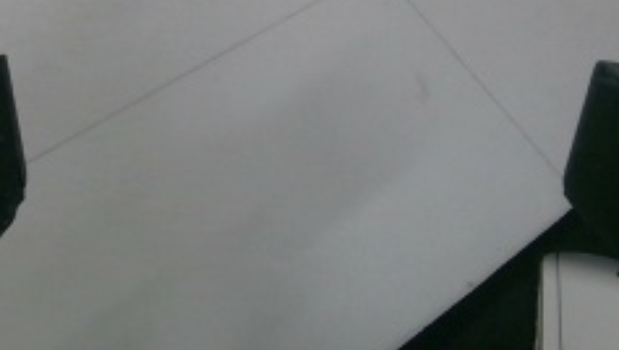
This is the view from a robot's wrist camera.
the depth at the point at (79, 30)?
18.1 cm
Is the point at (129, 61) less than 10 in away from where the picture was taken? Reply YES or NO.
YES
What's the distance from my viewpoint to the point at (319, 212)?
17.7 cm
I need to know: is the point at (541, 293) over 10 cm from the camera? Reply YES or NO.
YES
